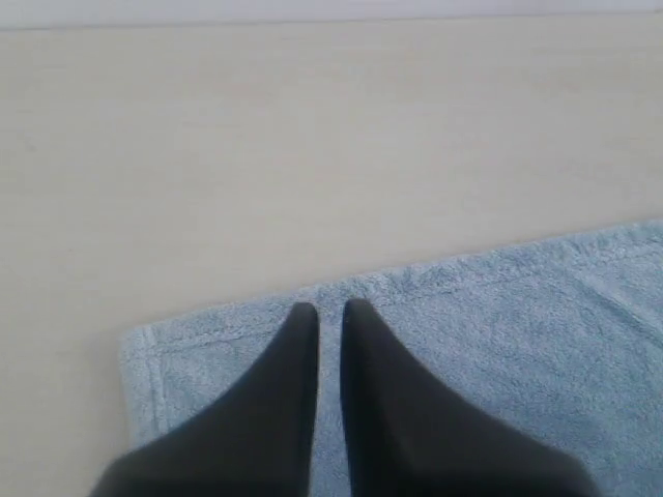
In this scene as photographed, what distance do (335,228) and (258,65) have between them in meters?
0.20

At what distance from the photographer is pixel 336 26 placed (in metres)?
0.50

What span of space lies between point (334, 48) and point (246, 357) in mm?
308

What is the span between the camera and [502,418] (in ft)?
0.93

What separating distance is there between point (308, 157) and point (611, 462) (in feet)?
0.91

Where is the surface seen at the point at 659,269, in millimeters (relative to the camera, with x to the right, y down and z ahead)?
(214, 29, 334)

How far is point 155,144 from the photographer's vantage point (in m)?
0.41

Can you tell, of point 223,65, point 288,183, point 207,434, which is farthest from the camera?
point 223,65

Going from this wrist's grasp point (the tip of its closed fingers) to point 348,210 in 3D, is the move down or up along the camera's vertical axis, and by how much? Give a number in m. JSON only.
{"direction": "up", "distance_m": 0.043}

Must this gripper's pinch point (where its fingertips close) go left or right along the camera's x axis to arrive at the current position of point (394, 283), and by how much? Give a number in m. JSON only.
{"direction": "right", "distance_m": 0.041}

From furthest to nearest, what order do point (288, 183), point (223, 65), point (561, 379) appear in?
1. point (223, 65)
2. point (288, 183)
3. point (561, 379)

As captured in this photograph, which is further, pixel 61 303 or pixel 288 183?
pixel 288 183

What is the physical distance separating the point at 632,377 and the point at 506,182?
0.15 m

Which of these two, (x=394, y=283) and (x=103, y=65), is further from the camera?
(x=103, y=65)

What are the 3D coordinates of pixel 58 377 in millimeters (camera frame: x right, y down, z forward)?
(-160, 90, 304)

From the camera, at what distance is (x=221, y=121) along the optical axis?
0.43 m

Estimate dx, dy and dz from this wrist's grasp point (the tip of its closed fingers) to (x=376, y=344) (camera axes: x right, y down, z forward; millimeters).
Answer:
(7, -10, -27)

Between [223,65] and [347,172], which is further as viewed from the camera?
[223,65]

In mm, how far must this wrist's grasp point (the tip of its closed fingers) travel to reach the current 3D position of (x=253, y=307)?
213

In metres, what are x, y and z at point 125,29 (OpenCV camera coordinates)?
(-0.199, -0.192, 0.505)

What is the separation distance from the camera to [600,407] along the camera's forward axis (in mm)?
285

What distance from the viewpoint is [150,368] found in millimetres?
303

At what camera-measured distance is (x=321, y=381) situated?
0.30m

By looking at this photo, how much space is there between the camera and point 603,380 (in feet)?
0.96

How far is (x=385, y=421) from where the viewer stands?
0.07 meters

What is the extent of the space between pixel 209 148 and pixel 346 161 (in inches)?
4.37

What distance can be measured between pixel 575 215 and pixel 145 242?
0.995ft
